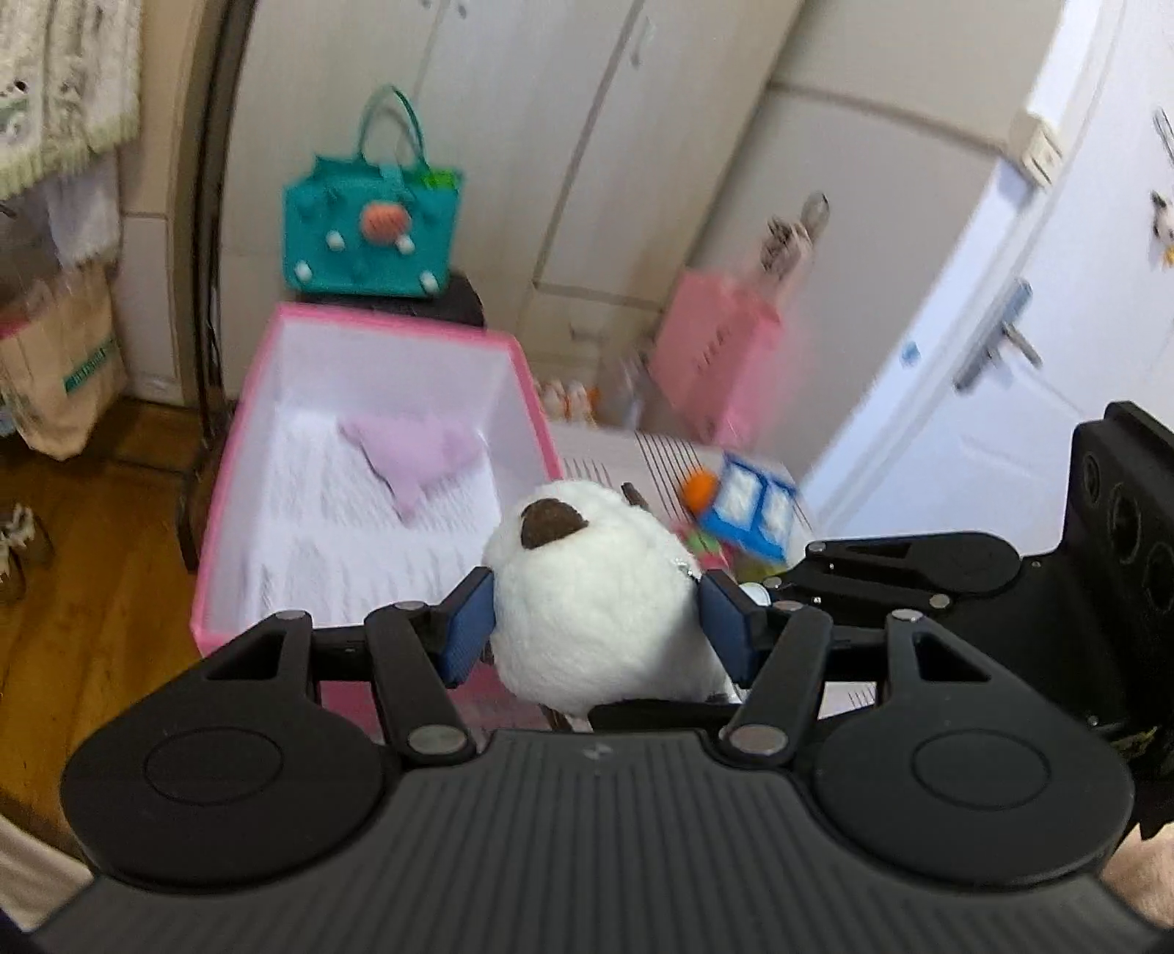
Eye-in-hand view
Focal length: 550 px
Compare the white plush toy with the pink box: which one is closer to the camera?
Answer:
white plush toy
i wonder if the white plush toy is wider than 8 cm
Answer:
No
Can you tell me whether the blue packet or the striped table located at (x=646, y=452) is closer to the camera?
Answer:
blue packet
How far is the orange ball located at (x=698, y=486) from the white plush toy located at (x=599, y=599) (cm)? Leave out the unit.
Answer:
41.8
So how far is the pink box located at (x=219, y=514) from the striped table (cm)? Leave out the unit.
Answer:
45.0
